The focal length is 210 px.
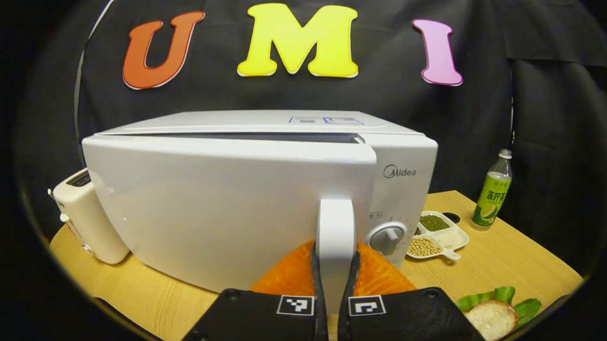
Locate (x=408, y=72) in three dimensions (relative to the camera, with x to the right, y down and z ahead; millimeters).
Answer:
(304, -330, 496)

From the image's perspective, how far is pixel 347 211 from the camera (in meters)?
0.123

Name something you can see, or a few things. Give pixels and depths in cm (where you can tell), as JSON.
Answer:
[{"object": "green bottle", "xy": [490, 191], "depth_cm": 28.0}, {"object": "control knob", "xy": [385, 238], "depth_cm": 17.8}, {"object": "microwave oven", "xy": [234, 201], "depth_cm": 13.9}, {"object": "tabletop", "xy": [508, 260]}, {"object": "white toaster", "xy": [87, 221]}]

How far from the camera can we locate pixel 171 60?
17.09 inches

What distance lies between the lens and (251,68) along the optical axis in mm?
493

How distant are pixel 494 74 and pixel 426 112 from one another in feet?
1.231

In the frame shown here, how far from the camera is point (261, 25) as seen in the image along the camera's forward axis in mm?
446

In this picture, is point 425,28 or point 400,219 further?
point 425,28

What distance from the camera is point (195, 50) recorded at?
0.442 m

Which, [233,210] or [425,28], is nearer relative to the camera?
[233,210]

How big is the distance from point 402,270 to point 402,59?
0.613 m

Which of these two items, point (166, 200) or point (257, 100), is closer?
point (166, 200)

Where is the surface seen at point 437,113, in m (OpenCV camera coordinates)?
(0.416, -0.196, 0.533)

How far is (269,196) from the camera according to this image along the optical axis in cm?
13.5

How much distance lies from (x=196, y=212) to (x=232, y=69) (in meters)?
0.496

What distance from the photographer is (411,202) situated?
173 millimetres

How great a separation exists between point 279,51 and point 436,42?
503 millimetres

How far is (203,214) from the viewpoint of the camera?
0.147m
